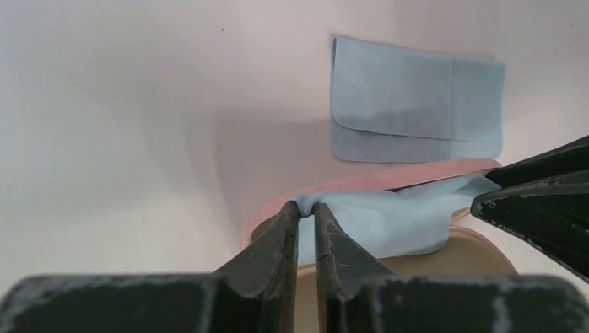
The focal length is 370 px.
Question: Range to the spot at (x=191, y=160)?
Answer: 202 mm

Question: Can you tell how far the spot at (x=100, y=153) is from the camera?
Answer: 189 mm

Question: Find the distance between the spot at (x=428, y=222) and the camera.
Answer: 216 mm

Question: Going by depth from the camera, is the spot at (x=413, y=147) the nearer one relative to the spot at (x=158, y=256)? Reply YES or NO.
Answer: NO

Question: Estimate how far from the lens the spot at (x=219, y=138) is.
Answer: 206 mm

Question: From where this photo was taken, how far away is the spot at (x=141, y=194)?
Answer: 194 mm

